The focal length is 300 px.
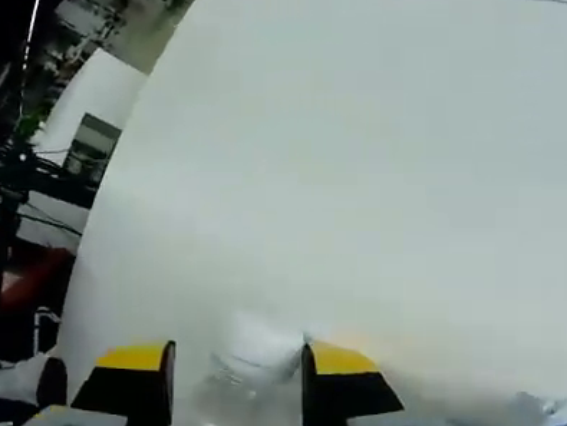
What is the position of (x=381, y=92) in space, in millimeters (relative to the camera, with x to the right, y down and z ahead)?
(56, -65, 152)

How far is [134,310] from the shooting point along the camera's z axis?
0.742 ft

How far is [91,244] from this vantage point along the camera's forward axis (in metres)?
0.33

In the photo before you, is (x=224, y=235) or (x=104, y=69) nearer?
(x=224, y=235)

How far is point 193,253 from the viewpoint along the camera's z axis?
202 millimetres

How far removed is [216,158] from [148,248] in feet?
0.33

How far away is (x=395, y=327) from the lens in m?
0.11

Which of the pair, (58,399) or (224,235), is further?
(58,399)

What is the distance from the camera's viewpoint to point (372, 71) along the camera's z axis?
0.16 metres

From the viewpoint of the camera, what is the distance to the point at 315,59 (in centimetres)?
19.0

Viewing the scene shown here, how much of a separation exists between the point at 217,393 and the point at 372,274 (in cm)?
11.0

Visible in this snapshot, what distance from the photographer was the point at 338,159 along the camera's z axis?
0.514 ft

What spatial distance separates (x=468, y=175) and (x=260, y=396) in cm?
14.4

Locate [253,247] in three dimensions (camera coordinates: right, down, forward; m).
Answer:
(-0.017, 0.020, 0.171)

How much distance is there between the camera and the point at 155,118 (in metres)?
0.32

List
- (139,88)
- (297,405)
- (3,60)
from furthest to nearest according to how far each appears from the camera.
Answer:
(3,60) > (139,88) > (297,405)

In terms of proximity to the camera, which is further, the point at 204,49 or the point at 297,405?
the point at 204,49

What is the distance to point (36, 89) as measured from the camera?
350.2 centimetres

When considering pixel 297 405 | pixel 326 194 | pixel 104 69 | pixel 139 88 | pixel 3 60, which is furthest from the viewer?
pixel 3 60

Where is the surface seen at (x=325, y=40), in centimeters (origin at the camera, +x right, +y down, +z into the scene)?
(3.4, -12.2, 19.1)

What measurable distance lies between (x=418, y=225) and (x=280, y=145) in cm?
9.9

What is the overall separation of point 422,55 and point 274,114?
0.10m

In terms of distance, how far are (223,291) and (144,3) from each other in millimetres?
4910
